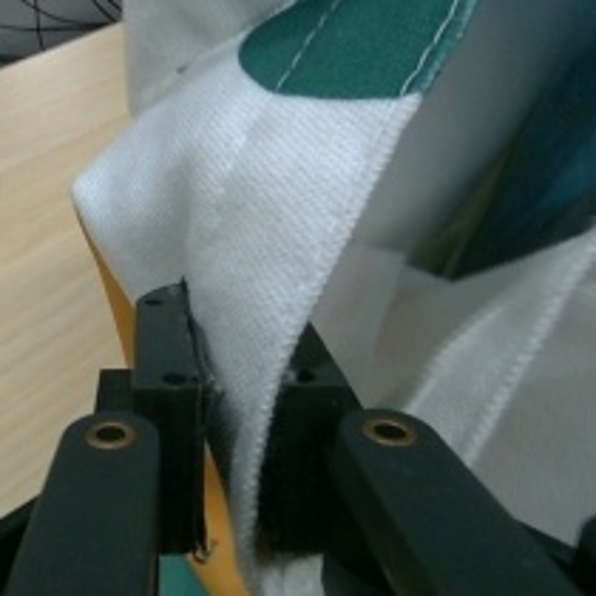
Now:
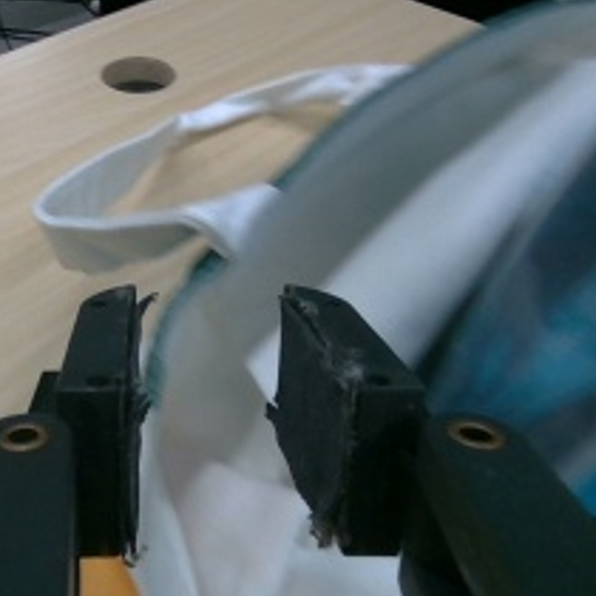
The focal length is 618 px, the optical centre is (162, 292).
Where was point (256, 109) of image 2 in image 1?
hidden
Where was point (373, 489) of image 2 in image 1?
on the gripper
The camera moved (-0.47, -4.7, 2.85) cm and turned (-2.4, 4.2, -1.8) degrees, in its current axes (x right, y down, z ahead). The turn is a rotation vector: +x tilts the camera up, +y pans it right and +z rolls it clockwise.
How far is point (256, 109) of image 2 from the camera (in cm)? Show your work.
Same point in image 1: hidden, so can't triangulate
Depth by eye ~ 38.7 cm
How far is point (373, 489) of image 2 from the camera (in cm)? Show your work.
Same point in image 1: it moves with the camera, so can't triangulate
Depth by eye ~ 7.5 cm
